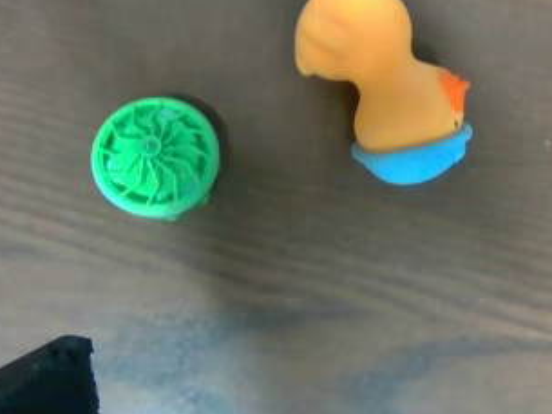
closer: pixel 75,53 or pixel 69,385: Pixel 69,385.
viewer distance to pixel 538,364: 10.5 in.
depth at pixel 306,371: 10.5 in.
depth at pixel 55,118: 11.2 in.
